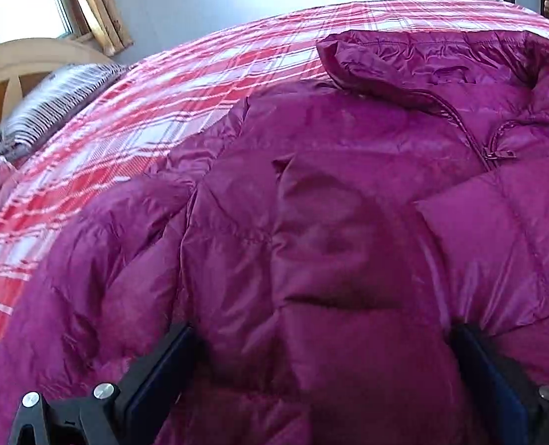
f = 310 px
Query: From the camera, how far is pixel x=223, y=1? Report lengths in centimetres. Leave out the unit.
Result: 162.4
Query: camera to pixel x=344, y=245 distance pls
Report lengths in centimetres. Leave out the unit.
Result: 11.1
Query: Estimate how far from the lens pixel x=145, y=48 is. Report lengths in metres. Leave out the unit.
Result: 1.895
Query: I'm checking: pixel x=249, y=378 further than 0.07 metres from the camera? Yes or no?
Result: yes
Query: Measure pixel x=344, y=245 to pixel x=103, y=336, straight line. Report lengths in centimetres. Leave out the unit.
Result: 11.9
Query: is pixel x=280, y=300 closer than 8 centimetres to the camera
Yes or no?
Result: no
